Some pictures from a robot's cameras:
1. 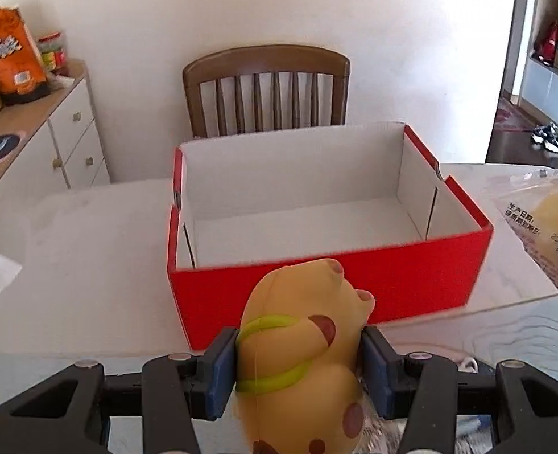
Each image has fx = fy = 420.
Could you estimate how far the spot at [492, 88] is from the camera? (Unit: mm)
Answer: approx. 1230mm
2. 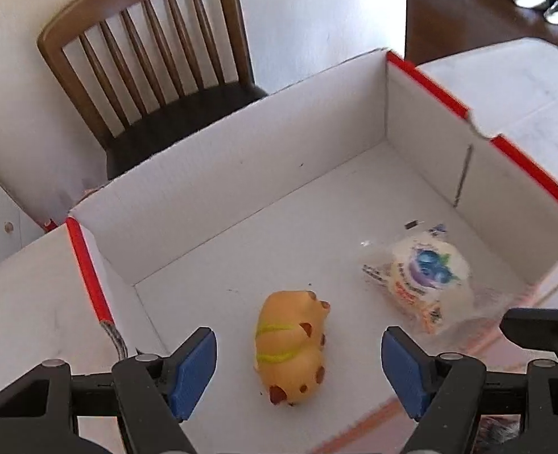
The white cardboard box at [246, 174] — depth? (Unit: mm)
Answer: approx. 336mm
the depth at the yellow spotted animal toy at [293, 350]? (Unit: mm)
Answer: approx. 261mm
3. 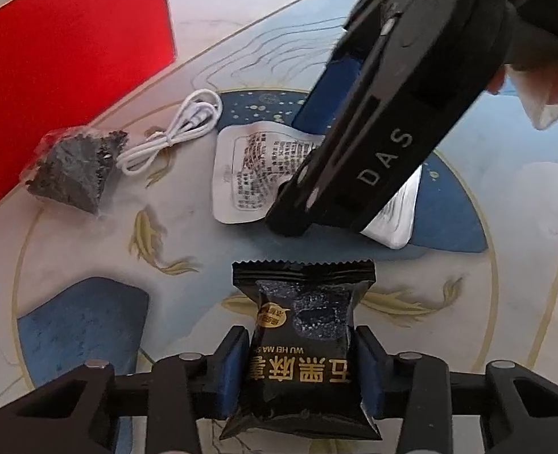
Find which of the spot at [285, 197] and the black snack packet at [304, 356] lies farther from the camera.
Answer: the spot at [285, 197]
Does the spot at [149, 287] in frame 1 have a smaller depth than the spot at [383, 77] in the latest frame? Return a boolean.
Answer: false
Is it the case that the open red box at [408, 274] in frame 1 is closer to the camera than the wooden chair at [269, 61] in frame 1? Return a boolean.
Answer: true
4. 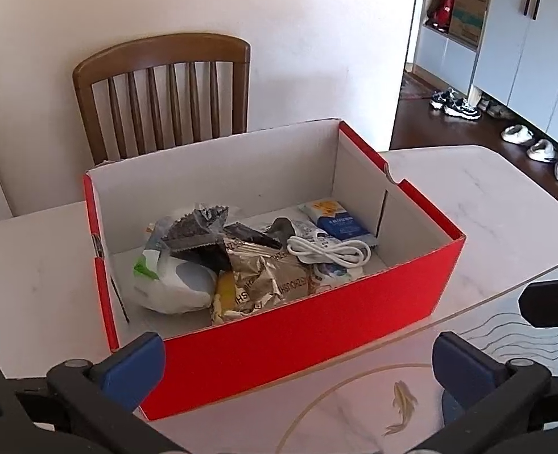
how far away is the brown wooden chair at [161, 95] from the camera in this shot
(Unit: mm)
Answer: approx. 1070mm
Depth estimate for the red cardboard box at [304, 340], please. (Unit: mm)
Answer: approx. 308mm
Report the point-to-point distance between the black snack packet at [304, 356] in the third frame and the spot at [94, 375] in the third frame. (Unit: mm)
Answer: approx. 63mm
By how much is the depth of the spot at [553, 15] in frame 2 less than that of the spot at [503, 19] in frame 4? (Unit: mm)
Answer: 340mm
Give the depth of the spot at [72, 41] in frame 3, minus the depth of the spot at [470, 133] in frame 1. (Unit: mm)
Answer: -1113mm
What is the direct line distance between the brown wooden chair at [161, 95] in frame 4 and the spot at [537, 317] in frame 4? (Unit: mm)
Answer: approx. 1082mm
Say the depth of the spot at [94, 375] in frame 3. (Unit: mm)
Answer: approx. 86mm
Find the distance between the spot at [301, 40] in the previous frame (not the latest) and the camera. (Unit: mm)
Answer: approx. 324mm
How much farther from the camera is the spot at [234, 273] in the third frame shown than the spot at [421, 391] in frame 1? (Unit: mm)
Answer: 72mm
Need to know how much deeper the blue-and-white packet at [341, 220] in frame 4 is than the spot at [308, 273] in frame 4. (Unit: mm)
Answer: approx. 99mm
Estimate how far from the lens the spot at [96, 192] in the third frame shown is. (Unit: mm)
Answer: approx. 209mm
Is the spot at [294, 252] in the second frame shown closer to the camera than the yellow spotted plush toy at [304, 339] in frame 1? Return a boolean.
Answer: false
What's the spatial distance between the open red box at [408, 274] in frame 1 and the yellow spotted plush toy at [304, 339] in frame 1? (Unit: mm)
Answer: approx. 256mm
